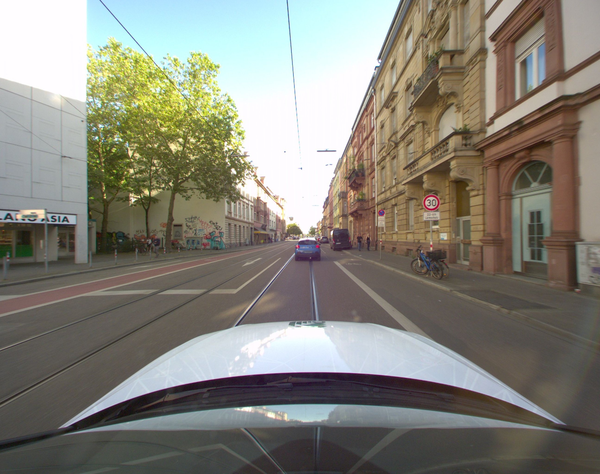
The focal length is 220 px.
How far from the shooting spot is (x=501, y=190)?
788cm

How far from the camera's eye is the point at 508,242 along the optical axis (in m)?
7.75

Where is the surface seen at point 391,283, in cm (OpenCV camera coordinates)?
(290, 155, 743)

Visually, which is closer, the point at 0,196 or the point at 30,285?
the point at 30,285

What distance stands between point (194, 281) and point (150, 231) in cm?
2735

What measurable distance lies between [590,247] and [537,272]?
86.5 inches

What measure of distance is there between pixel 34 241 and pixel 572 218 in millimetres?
27548

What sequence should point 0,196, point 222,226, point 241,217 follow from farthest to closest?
point 241,217
point 222,226
point 0,196

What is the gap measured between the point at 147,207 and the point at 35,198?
16582 mm

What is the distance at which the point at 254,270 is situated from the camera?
34.8 feet

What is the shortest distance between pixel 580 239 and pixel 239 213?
3608cm

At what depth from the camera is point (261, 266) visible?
12.2 metres

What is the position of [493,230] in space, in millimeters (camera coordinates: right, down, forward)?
(6722, -194, 7988)

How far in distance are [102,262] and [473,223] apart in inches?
881

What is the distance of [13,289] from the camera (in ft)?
25.8

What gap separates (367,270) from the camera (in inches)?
410

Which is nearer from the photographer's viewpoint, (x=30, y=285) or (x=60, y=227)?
(x=30, y=285)

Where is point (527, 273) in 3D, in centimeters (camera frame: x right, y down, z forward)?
(724, 122, 728)

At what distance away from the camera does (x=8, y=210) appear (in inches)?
472

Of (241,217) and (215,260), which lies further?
(241,217)

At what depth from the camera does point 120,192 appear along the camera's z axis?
26118mm

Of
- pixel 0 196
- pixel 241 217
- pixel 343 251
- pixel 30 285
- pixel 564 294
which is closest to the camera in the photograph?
pixel 564 294

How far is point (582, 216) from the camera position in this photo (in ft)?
18.4
